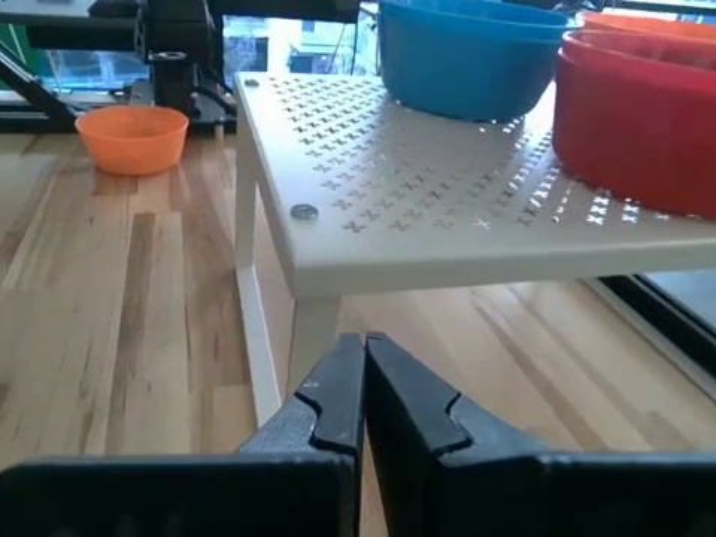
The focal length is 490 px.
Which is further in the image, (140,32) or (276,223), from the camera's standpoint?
(140,32)

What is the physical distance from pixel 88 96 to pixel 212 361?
1.778 feet

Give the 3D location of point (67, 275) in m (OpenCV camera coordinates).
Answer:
(-0.224, 0.005, 0.357)

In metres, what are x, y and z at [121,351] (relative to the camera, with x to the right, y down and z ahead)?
(-0.153, 0.054, 0.302)

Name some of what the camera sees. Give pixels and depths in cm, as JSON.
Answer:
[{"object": "board", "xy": [476, 209], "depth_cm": 18.2}]

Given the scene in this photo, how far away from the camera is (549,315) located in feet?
1.321

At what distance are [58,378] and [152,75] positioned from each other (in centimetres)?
44.4

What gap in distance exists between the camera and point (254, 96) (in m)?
0.273

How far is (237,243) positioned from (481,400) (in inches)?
8.50

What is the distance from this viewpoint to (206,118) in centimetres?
62.7

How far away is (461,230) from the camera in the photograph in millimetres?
167

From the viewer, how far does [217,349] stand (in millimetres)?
315

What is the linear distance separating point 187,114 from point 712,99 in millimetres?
584

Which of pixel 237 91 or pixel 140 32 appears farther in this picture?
pixel 140 32

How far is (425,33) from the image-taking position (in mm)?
248

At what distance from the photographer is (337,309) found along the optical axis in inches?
6.02

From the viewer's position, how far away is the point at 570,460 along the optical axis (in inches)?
1.48

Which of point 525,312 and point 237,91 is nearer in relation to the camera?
point 237,91
